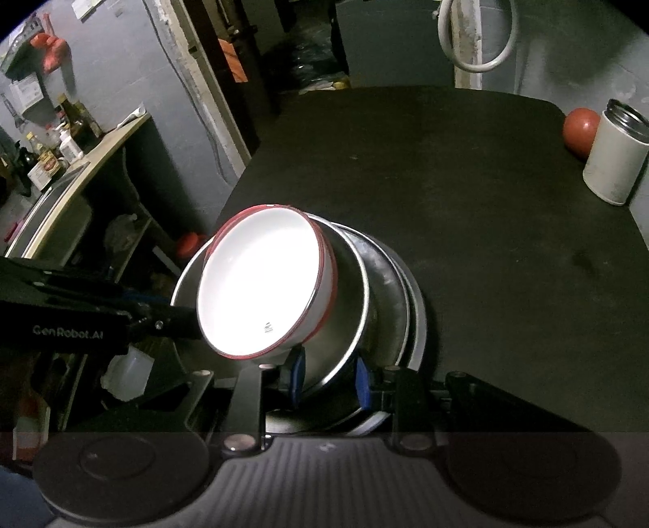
Between the surface at [215, 201] and the surface at [468, 102], the greater distance from the camera belongs to the surface at [215, 201].
Between the surface at [148, 163] and the surface at [407, 308], the one lying at greater depth is the surface at [148, 163].
As far as I can tell, the surface at [483, 188] is 0.265m from the camera.
From the lens, the surface at [351, 507] is about 0.038m away.
The estimated depth of the surface at [404, 500] from the camera is 0.039m.
distance from the surface at [483, 188] to the surface at [148, 163] is roughly 1.154m
The distance of the surface at [468, 102] from the surface at [351, 507] is about 0.502m.
